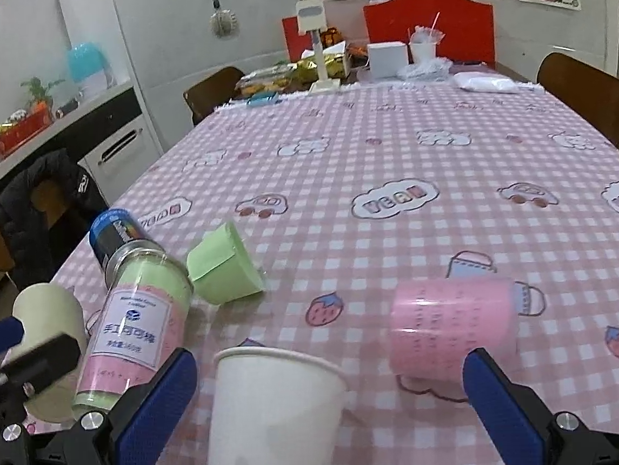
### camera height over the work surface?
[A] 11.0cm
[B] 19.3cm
B

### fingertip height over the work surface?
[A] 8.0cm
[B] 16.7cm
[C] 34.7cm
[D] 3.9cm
A

